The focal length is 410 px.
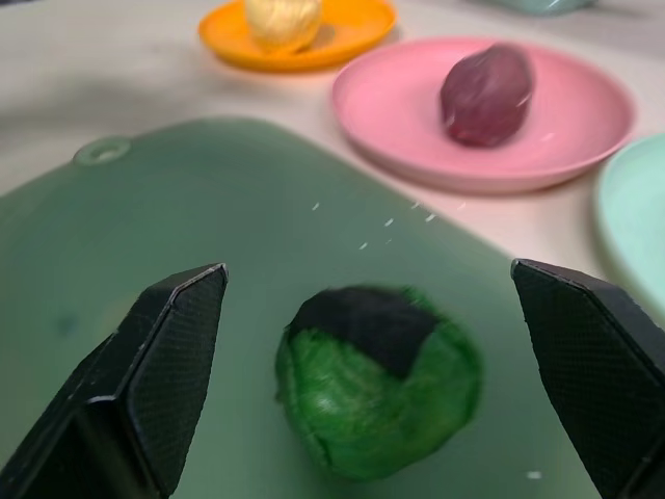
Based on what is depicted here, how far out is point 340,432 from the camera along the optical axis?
104mm

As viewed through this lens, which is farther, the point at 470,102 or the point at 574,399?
the point at 470,102

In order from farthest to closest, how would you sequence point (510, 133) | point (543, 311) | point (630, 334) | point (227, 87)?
point (227, 87), point (510, 133), point (543, 311), point (630, 334)

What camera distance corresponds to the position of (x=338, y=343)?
0.356 feet

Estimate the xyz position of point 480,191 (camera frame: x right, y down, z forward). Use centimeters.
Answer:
(8.6, -3.2, 23.0)

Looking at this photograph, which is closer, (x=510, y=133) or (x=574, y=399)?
(x=574, y=399)

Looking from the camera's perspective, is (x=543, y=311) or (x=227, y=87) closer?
(x=543, y=311)

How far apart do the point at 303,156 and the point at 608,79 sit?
0.202 metres

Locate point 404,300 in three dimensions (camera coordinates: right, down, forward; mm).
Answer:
(23, 16, 123)

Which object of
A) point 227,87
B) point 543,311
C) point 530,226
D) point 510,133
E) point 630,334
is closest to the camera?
point 630,334

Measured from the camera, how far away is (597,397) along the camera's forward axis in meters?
0.068

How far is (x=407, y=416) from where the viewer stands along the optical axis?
0.103 metres

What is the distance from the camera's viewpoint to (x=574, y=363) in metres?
0.075

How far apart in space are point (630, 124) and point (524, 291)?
0.203 m

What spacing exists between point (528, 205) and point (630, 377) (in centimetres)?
17.7

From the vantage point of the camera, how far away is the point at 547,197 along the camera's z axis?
0.224m

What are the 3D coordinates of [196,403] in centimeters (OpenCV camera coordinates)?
(-2.5, 3.0, 7.9)

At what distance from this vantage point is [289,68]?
1.175 feet

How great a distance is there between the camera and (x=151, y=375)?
0.201 feet

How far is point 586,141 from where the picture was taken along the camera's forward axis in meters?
0.243

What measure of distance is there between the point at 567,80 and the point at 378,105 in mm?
135

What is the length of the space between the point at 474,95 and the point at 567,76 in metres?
0.104

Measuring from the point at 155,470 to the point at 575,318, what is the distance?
76 millimetres
